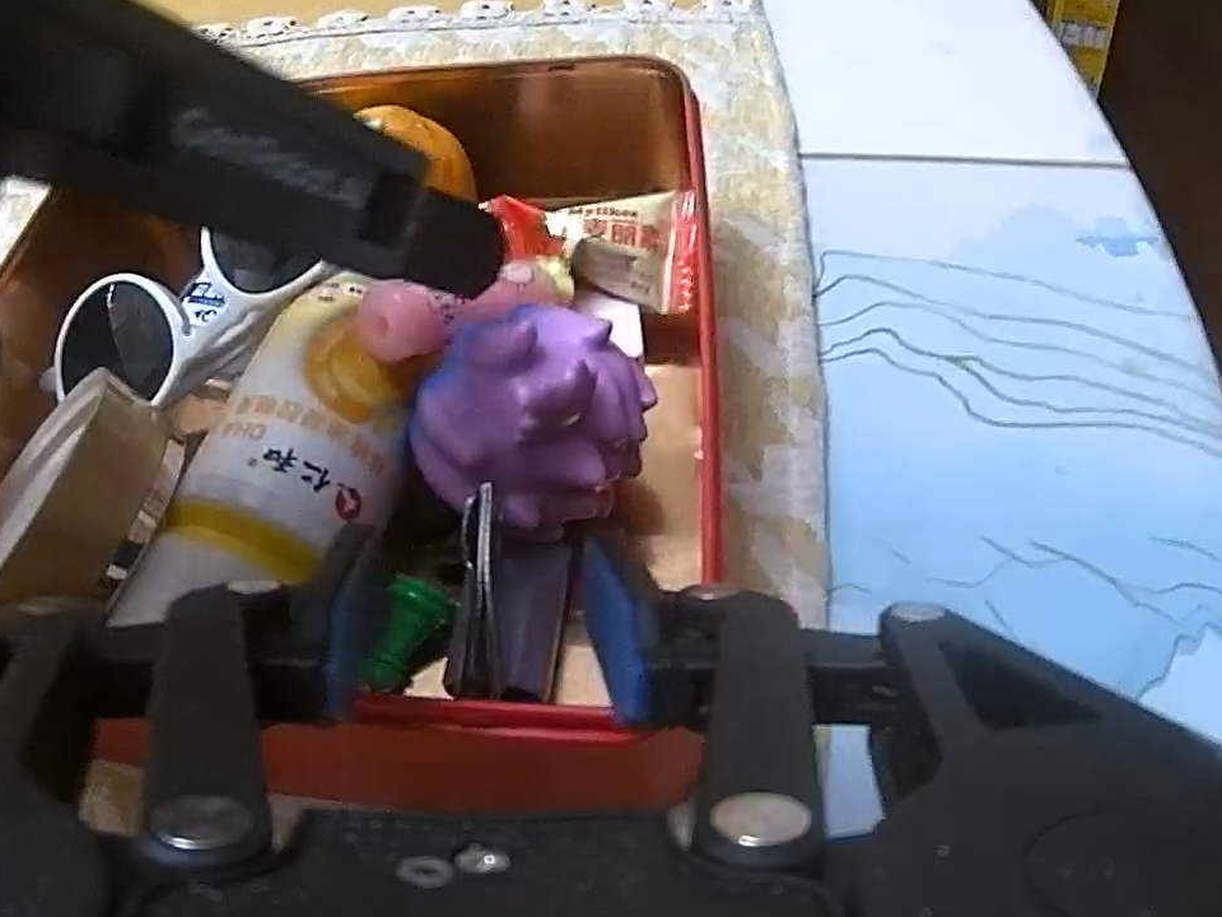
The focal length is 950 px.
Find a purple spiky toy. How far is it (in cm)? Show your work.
Pixel: (530, 404)
Edge pixels: (425, 378), (639, 452)
Apparent size = sqrt((639 - 425)^2 + (452 - 378)^2) = 226 px
True size: about 4.8 cm
Distance from the camera = focal length * true size / apparent size = 950 * 4.8 / 226 = 20.2 cm
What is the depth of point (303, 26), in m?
0.43
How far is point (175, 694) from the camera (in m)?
0.07
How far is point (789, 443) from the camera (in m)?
0.23
